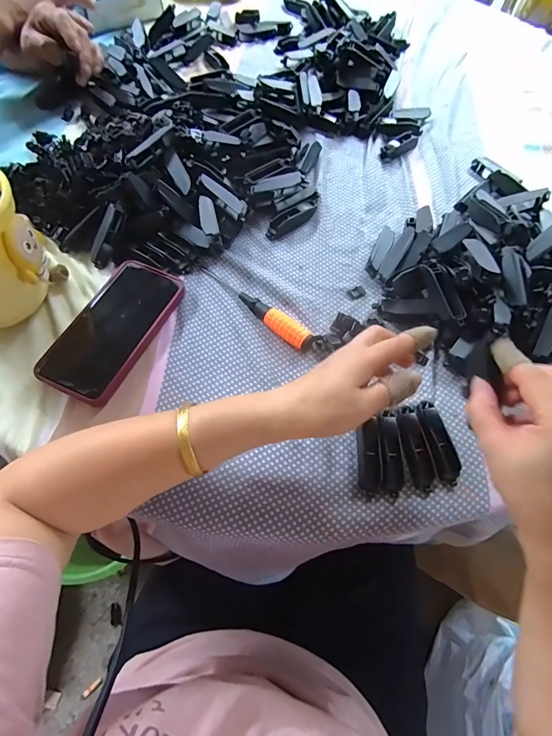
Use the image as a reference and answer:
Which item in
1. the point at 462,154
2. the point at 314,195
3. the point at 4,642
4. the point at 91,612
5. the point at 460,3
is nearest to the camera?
the point at 4,642

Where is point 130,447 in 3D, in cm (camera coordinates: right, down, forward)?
(-10.2, 5.5, 26.7)

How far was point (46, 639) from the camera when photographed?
230 millimetres

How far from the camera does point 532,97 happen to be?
0.639m

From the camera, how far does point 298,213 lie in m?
0.467

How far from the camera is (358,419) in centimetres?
26.0

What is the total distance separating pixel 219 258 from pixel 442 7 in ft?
2.654

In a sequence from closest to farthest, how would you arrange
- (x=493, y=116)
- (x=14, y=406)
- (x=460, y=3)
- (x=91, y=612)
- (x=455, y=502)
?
(x=455, y=502), (x=14, y=406), (x=493, y=116), (x=460, y=3), (x=91, y=612)

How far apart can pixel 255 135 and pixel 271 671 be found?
2.008 feet

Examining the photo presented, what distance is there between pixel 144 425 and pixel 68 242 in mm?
288

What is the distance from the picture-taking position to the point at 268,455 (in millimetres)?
345

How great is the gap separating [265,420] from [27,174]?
0.451 m

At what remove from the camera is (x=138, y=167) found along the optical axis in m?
0.452

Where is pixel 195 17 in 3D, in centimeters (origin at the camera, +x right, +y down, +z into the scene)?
(-14.4, -62.9, 68.5)

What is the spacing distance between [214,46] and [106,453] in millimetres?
746

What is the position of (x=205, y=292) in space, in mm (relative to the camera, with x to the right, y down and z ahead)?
(-80, -85, 428)

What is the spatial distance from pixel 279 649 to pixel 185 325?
352mm

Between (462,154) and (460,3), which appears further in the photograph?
(460,3)

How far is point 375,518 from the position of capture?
320mm

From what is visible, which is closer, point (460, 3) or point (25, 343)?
point (25, 343)

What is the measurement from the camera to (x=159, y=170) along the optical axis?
0.456 meters

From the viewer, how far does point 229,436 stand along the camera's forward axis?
0.268 m

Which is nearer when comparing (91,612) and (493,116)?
(493,116)
